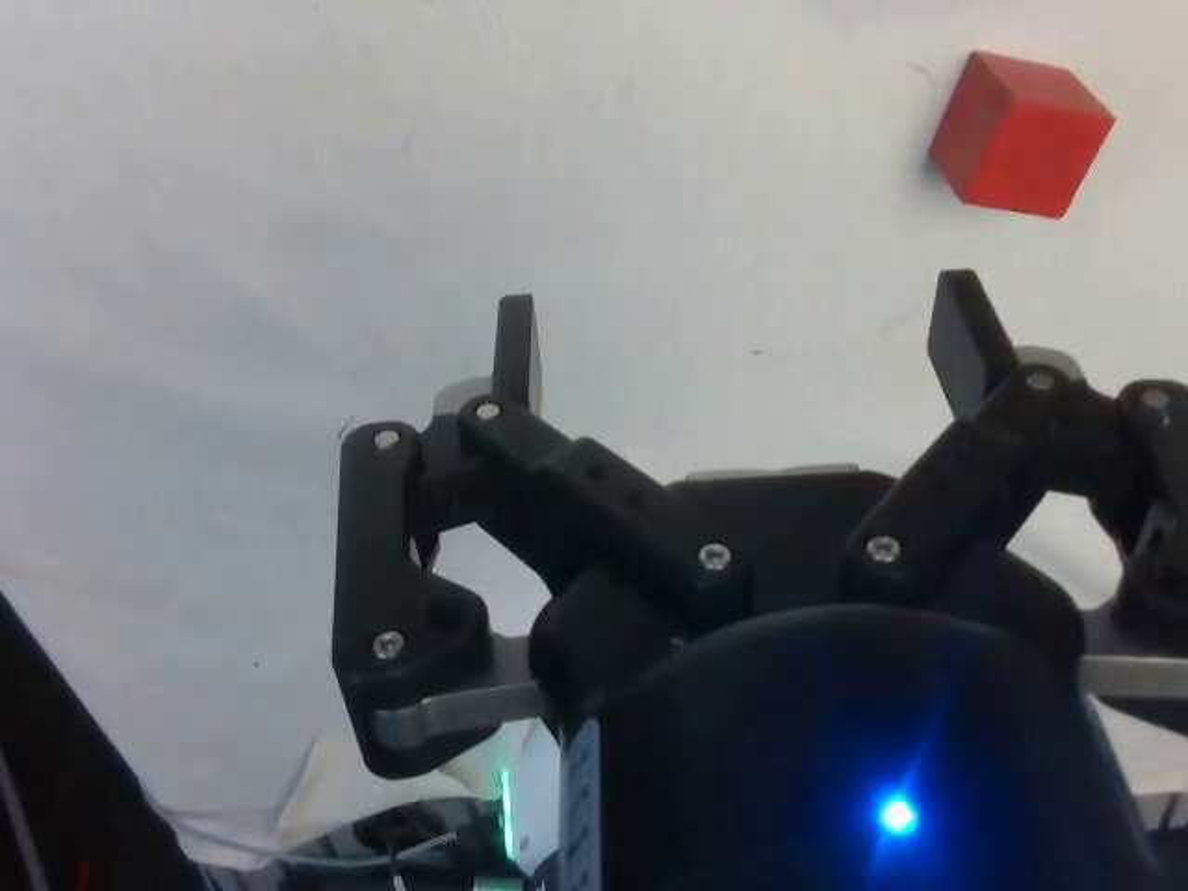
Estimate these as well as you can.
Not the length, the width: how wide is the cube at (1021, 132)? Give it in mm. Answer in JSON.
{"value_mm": 67}
